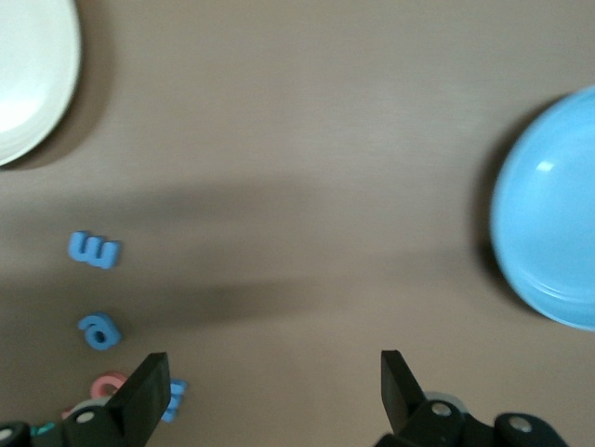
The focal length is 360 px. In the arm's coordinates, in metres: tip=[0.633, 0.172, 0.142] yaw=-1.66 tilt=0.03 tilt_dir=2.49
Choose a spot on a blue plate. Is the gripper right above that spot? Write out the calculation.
Blue plate: at (542, 223)
Going straight down, the gripper lands at: (288, 270)
Error right in the picture ~ 0.215 m
Error up in the picture ~ 0.037 m
Picture right, in the arm's axes = (cos(yaw), sin(yaw)) = (cos(-1.66), sin(-1.66)) = (-0.089, -0.996)
Picture up, in the arm's axes = (-sin(yaw), cos(yaw)) = (0.996, -0.089)
Move = error right * picture right + error up * picture up = 0.215 * (-0.089, -0.996) + 0.037 * (0.996, -0.089) = (0.018, -0.217) m
Target = tip + move = (0.633, 0.172) + (0.018, -0.217) = (0.651, -0.045) m
Distance to move = sqrt(0.018**2 + (-0.217)**2) = 0.218 m
Lined up (within 0.02 m)? 0.218 >= 0.02, so no
